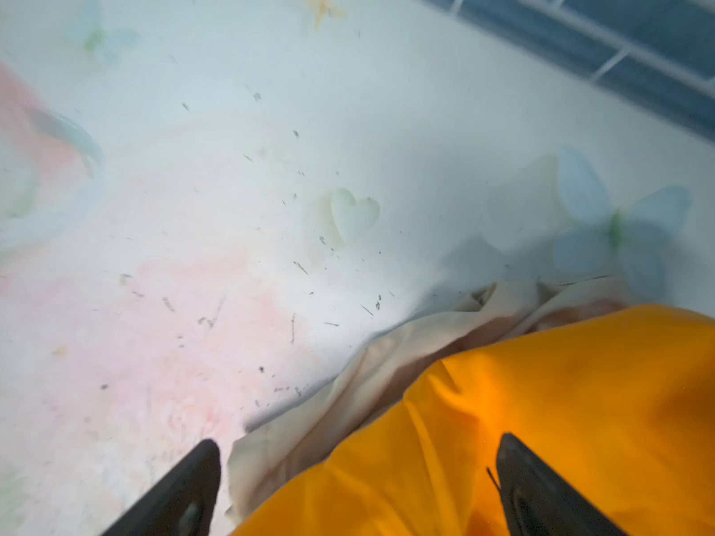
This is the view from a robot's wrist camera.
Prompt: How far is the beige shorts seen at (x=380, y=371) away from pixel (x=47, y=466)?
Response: 20.3cm

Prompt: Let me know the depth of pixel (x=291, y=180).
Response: 19.9cm

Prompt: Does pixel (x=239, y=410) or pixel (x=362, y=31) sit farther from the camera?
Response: pixel (x=362, y=31)

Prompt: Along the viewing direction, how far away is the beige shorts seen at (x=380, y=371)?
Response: 17.9cm

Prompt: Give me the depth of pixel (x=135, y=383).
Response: 17.9cm

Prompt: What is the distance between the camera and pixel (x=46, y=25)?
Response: 19.1cm

